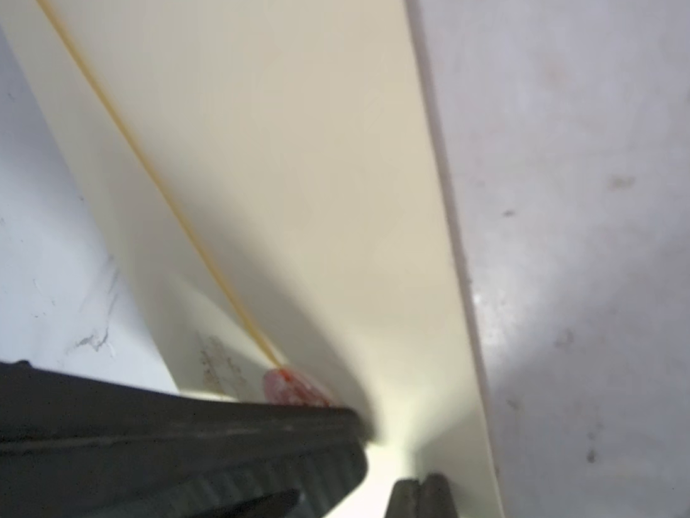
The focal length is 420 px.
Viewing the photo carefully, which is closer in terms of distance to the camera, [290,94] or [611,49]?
[611,49]

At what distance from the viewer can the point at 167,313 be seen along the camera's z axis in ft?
0.48

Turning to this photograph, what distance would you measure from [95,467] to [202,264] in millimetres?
50

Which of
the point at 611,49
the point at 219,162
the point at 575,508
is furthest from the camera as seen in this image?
the point at 219,162

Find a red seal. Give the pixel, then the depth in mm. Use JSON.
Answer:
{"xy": [290, 386], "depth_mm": 115}

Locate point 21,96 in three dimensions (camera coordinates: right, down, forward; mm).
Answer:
(-93, -45, 143)

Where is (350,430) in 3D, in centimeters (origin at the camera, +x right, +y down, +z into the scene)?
(0.2, 3.7, 9.8)

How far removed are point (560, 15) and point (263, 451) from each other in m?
0.09

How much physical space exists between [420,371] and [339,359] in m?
0.02

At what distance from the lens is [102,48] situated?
4.17 inches

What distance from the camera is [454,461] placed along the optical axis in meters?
0.09

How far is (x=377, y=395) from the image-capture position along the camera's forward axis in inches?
3.80

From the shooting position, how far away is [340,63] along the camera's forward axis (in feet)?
0.22

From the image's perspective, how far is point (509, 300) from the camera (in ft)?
0.21

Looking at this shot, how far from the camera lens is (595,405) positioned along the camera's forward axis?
6.2 centimetres

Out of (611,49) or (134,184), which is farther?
(134,184)

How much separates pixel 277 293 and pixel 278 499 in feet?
0.14

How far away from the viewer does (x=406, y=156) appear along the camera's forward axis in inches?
2.62
